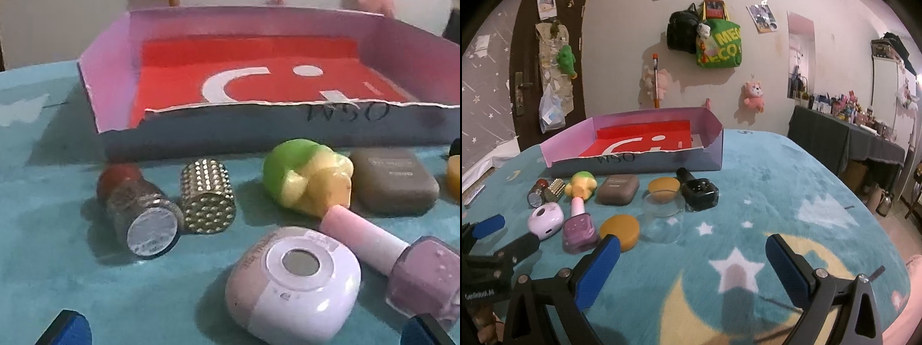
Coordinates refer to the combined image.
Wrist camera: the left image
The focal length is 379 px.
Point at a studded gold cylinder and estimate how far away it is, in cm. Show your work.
Location: (207, 198)
Opposite edges: (197, 159), (213, 233)
Size in the image = √((213 - 197)² + (233 - 159)²) = 76 px
Physical size ≈ 3.7 cm
Distance = focal length × physical size / size in the image = 379 × 3.7 / 76 = 18.5 cm
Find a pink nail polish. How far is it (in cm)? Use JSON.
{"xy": [412, 270], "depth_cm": 13.8}
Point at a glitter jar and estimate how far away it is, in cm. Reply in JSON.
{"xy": [141, 215], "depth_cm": 15.3}
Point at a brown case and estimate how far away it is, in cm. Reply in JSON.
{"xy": [394, 181], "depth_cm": 19.2}
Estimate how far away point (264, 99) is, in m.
0.32
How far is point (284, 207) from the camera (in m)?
0.18
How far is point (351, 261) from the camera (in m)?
0.14
